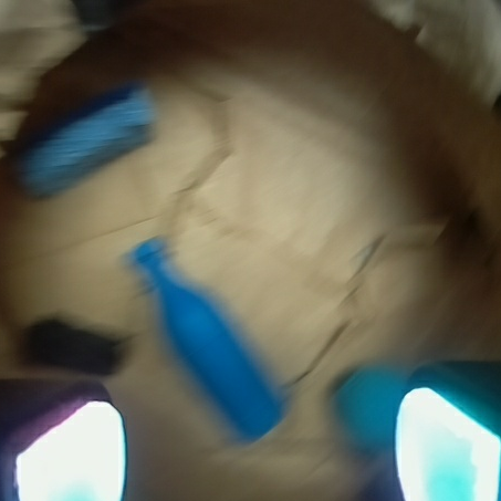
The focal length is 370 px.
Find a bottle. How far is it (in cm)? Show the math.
Location: (205, 340)
Endpoints: (135, 250), (272, 427)
Apparent size = sqrt((272 - 135)**2 + (427 - 250)**2) = 224 px
Actual size ~ 10.7 cm
Depth = focal length * actual size / apparent size = 370 * 10.7 / 224 = 17.7 cm
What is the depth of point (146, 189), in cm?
19.1
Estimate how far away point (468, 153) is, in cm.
15.6
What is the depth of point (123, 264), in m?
0.190
